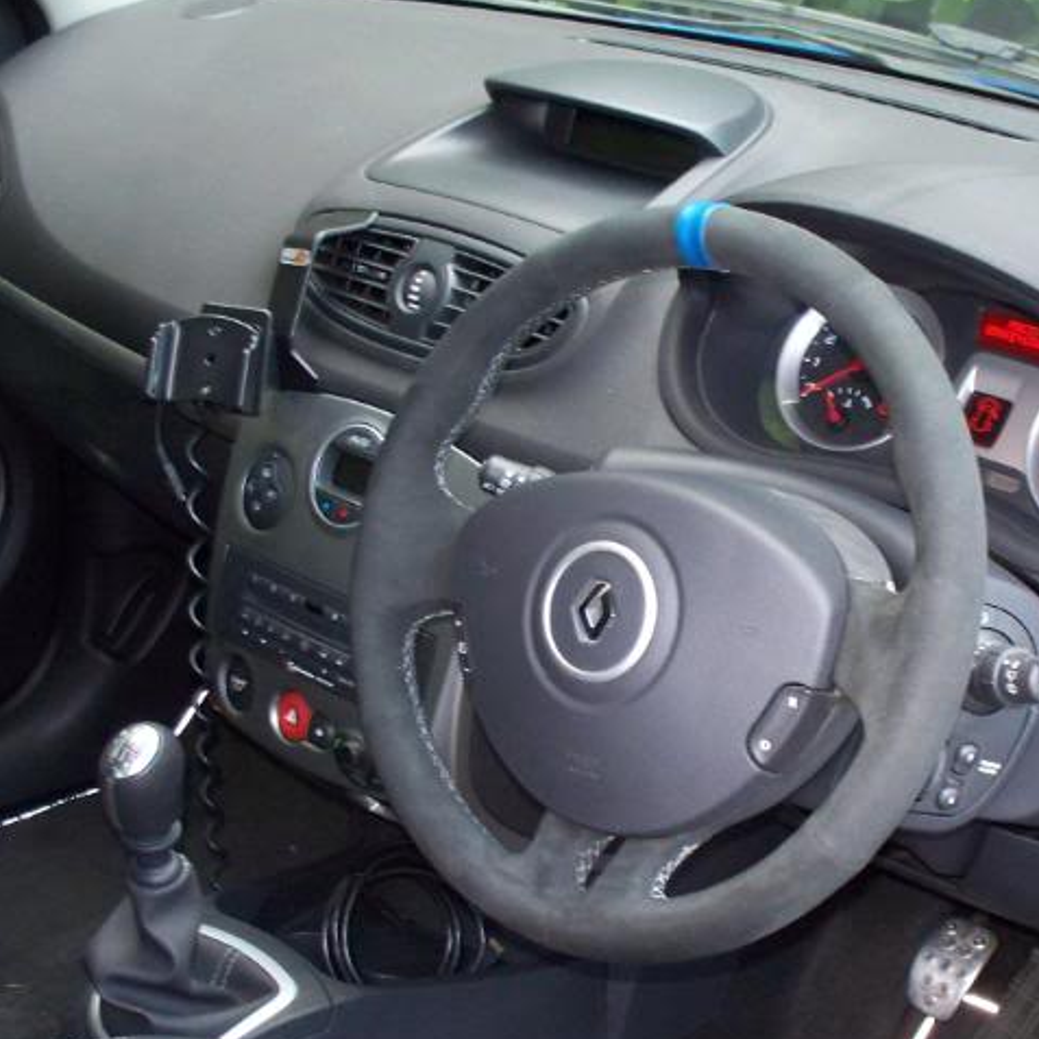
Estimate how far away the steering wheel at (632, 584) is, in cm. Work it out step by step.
Opposite edges: (684, 201), (684, 961)
Actual span ≈ 37.1 cm
Apparent span = 961 − 201 = 760 px
Focal length ≈ 2320 px
Distance from the camera = focal length × actual span ÷ apparent span = 2320 × 37.1 ÷ 760 = 113.3 cm
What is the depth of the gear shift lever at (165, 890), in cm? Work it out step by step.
Opposite edges: (114, 734), (223, 1036)
Actual span ≈ 19.6 cm
Apparent span = √((223 − 114)² + (1036 − 734)²) = 321 px
Distance from the camera = focal length × actual span ÷ apparent span = 2320 × 19.6 ÷ 321 = 141.7 cm
